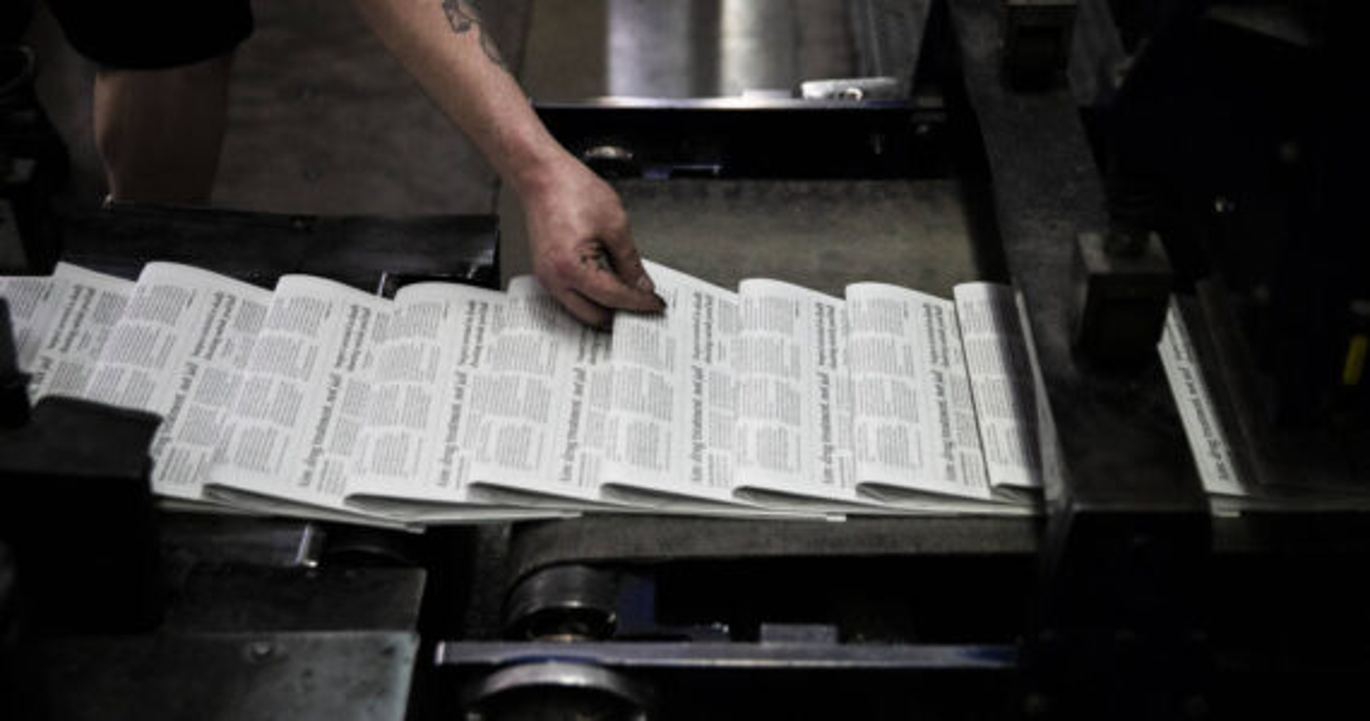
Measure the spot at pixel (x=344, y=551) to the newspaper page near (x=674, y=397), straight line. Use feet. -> ~1.2 feet
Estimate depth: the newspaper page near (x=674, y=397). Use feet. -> ~7.4 feet
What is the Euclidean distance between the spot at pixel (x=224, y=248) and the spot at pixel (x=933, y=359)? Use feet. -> ~2.5 feet
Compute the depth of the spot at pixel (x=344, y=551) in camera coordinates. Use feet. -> ~7.0 feet
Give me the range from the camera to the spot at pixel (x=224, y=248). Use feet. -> ~8.0 feet
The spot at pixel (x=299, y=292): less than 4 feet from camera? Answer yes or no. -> no
